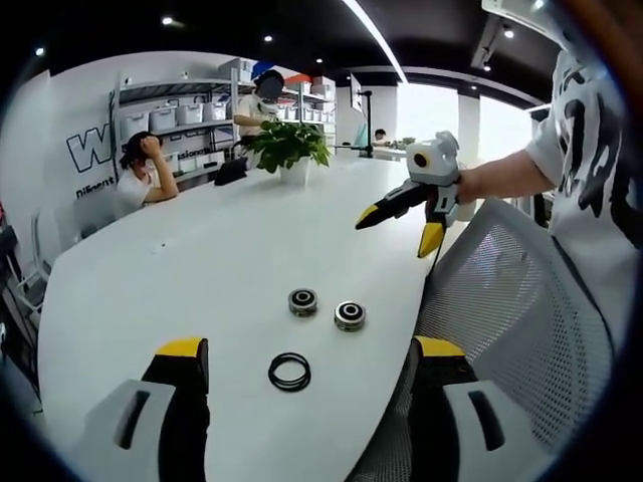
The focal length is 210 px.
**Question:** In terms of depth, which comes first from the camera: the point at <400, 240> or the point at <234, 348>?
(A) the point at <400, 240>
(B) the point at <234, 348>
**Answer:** B

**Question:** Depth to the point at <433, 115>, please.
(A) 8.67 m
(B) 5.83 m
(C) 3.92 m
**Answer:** C

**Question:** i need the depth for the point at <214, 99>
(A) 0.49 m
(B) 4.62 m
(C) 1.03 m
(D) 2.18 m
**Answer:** D

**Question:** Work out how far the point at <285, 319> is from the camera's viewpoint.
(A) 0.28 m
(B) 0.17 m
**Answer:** A

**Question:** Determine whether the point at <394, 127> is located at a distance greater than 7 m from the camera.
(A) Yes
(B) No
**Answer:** B

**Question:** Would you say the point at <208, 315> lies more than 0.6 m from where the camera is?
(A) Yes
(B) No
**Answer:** B

